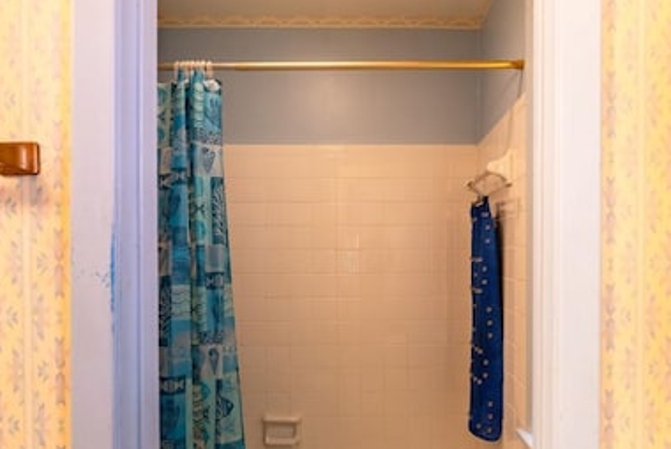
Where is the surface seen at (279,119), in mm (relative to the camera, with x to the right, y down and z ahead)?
(-247, -481, 2842)

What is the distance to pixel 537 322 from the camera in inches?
37.3

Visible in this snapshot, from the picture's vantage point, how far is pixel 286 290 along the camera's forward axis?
2.80 metres

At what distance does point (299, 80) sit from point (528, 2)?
121 cm

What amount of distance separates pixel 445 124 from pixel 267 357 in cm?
136

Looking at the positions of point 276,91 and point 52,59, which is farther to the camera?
point 276,91

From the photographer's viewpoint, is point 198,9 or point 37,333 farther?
point 198,9

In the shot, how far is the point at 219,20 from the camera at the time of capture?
2811 millimetres

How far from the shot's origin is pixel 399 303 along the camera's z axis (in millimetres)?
2766

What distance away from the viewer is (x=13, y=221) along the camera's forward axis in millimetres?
936

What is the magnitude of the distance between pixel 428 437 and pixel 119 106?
89.1 inches

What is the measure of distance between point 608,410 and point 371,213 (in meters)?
1.96

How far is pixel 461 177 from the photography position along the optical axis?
2756 millimetres

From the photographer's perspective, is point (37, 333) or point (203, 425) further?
point (203, 425)

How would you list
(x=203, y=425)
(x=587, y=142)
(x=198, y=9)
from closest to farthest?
(x=587, y=142) → (x=203, y=425) → (x=198, y=9)

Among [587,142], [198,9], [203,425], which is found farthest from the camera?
[198,9]

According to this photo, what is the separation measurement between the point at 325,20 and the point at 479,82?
75 centimetres

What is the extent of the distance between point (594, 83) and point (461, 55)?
1963mm

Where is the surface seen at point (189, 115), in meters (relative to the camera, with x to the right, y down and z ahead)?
(-0.47, -0.35, 2.03)

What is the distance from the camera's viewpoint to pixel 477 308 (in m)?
2.26

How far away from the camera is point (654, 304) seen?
0.87 meters

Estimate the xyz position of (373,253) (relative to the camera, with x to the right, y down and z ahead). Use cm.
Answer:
(18, 14, 278)

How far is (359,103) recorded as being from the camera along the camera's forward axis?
9.22ft
